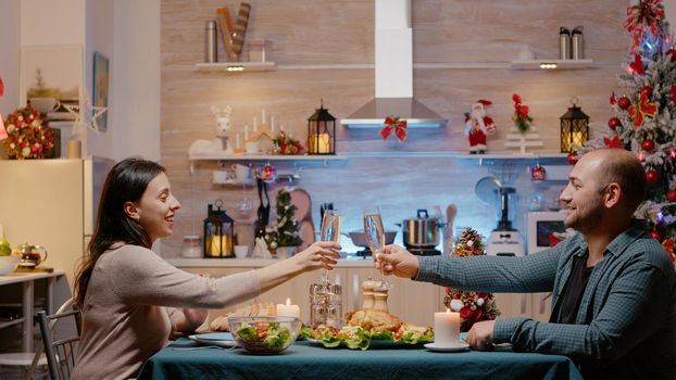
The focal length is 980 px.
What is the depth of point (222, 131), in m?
6.79
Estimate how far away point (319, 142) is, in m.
6.76
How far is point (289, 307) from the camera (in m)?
2.82
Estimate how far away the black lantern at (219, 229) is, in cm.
669.5
